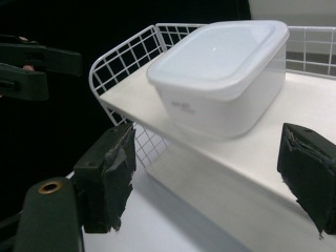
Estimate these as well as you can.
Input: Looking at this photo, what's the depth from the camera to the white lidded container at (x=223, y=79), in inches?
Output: 7 inches
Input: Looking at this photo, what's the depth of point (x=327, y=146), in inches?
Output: 3 inches
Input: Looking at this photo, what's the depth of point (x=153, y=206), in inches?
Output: 17 inches
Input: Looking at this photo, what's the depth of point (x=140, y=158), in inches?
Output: 21 inches
